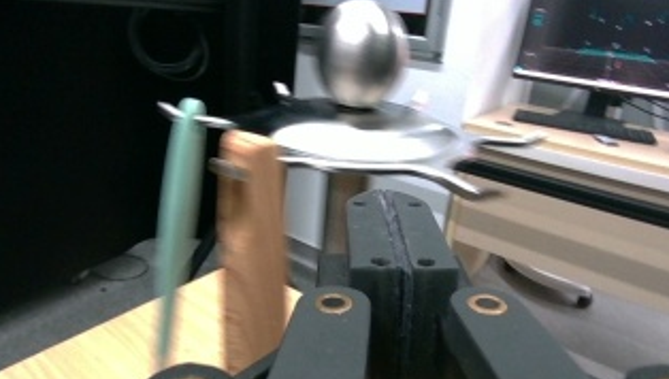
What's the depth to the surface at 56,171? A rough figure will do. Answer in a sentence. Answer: From the lens, the surface at 56,171 is about 1.44 metres away.
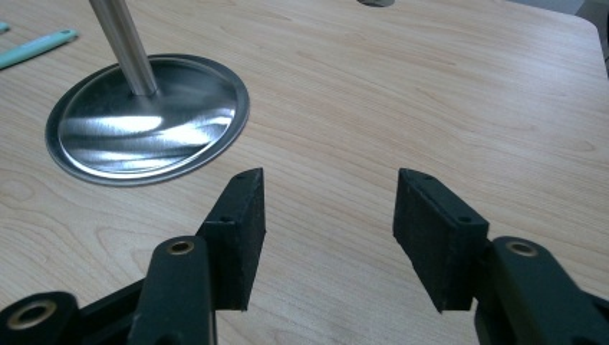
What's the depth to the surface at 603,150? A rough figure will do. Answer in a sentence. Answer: From the lens, the surface at 603,150 is about 0.24 metres away.
